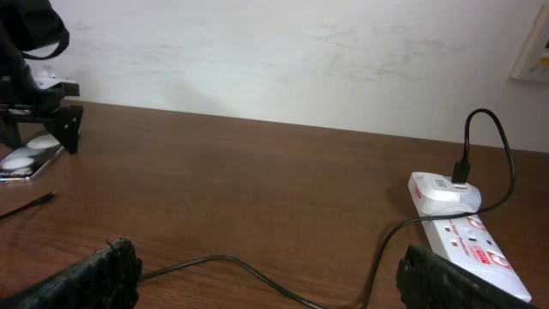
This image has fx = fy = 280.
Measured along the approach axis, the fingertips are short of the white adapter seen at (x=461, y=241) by 163 millimeters.
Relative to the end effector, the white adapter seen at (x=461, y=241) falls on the right.
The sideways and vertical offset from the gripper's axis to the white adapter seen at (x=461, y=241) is 206 millimeters right and 141 millimeters down.
